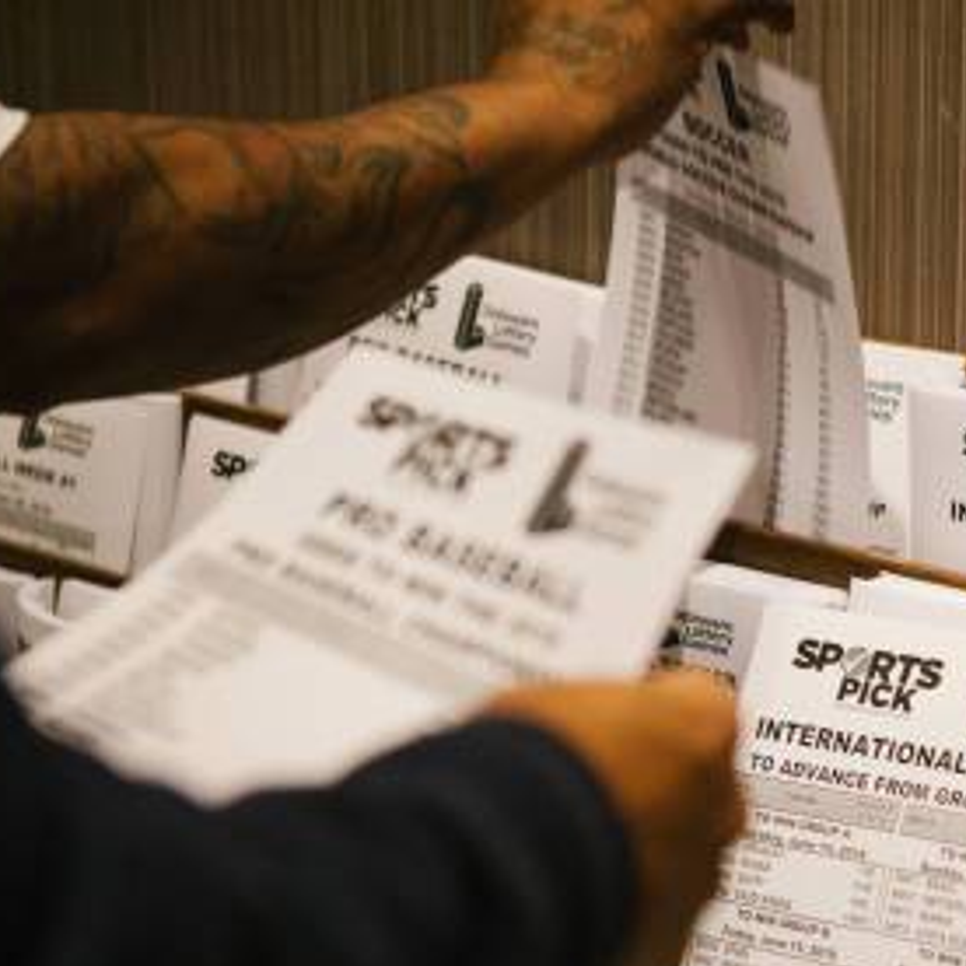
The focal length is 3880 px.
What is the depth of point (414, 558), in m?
1.072
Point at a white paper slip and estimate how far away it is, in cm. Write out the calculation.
Location: (390, 579)
Edges: (40, 719), (733, 446)
Size in pixels = sqrt((733 - 40)**2 + (719 - 446)**2) = 745 px
Real size ~ 20.5 cm
Depth = focal length * real size / size in pixels = 3880 * 20.5 / 745 = 106.8 cm
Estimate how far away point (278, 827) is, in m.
0.937
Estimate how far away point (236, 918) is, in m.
0.896
